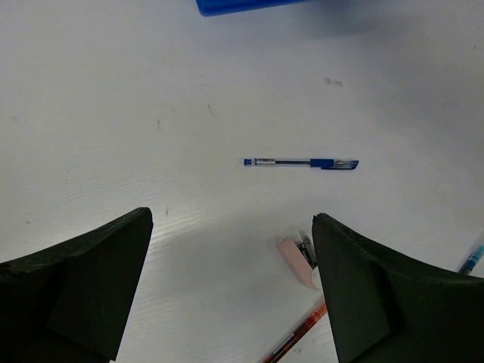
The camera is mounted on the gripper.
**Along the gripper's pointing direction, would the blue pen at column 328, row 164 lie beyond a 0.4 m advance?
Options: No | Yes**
No

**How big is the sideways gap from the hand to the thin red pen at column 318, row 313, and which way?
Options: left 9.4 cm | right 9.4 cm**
right 9.4 cm

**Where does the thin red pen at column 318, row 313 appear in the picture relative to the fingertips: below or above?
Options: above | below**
below

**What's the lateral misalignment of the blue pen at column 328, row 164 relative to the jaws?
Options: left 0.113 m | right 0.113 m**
right 0.113 m

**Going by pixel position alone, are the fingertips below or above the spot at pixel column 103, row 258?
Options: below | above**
above

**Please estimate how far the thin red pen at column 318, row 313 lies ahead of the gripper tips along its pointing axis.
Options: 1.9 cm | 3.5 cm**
1.9 cm

